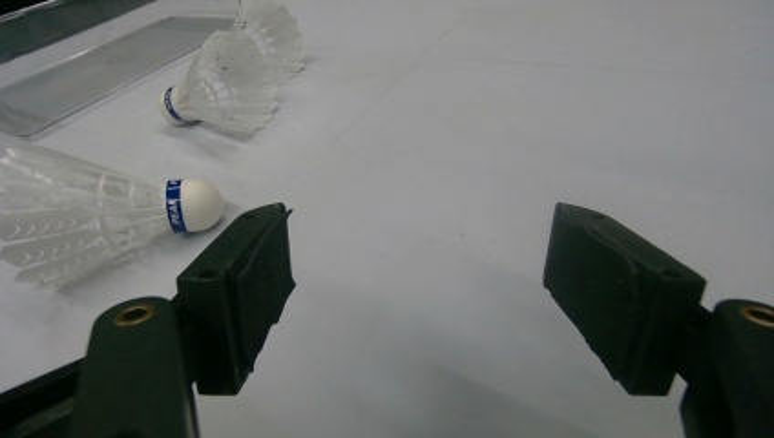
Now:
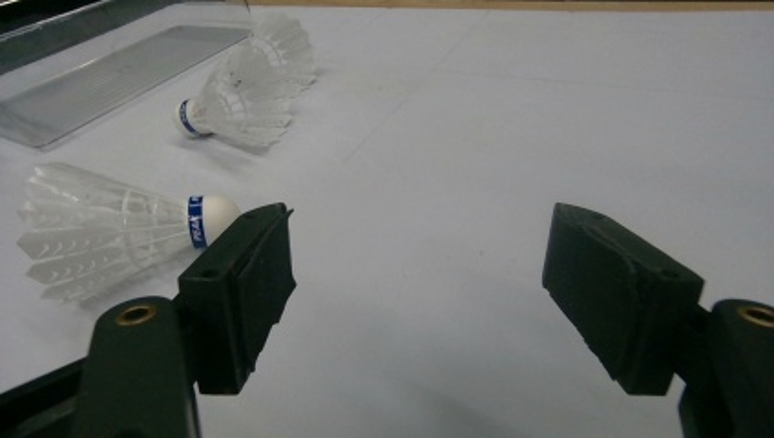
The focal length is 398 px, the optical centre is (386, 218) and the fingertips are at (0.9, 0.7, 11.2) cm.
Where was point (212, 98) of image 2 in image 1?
[195, 84]
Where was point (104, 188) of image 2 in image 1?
[79, 171]
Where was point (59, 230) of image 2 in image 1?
[31, 212]
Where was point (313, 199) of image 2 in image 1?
[300, 187]
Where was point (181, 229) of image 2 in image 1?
[159, 212]
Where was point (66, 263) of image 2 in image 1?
[39, 245]
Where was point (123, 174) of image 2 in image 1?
[106, 160]
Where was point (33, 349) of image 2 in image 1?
[9, 333]
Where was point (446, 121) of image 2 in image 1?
[435, 106]
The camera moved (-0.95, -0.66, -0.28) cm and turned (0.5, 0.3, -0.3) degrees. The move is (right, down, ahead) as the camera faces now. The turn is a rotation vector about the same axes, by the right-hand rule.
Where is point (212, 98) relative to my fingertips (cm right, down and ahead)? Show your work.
Same point in image 1: (195, 84)
Lens distortion: small
Corrected for the turn = (195, 84) rotated by (-0.5, -0.3, 0.3) degrees = (194, 87)
Parallax in x = 194 − 212 = -18 px
Pixels from centre = 194 − 386 = -192 px
Depth = (focal length × move right − pixels from centre × move ahead) ÷ parallax = (398 × (-0.95) − (-192) × (-0.28)) ÷ (-18) = (-378.1 − 53.76) ÷ (-18) = -431.86 ÷ (-18) = 24.0 cm
Right of the camera = (x − centre x) × depth ÷ focal length = (212 − 386) × 24.0 ÷ 398 = -10.5 cm
Down from the camera = (y − centre y) × depth ÷ focal length = (98 − 218) × 24.0 ÷ 398 = -7.2 cm
Offset = (right, down, depth) − fingertips = (-10.5, -7.2, 24.0) − (0.9, 0.7, 11.2) = (-11.4, -7.9, 12.8) cm
Between the fingers? no
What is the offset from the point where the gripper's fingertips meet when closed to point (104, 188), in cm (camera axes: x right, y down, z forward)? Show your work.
Same point in image 1: (79, 171)
Lens distortion: small
Corrected for the turn = (79, 171) rotated by (-0.5, -0.3, 0.3) degrees = (76, 173)
Parallax in x = 76 − 104 = -28 px
Pixels from centre = 76 − 386 = -310 px
Depth = (focal length × move right − pixels from centre × move ahead) ÷ parallax = (398 × (-0.95) − (-310) × (-0.28)) ÷ (-28) = (-378.1 − 86.8) ÷ (-28) = -464.9 ÷ (-28) = 16.6 cm
Right of the camera = (x − centre x) × depth ÷ focal length = (104 − 386) × 16.6 ÷ 398 = -11.8 cm
Down from the camera = (y − centre y) × depth ÷ focal length = (188 − 218) × 16.6 ÷ 398 = -1.3 cm
Offset = (right, down, depth) − fingertips = (-11.8, -1.3, 16.6) − (0.9, 0.7, 11.2) = (-12.7, -2.0, 5.4) cm
Between the fingers? no
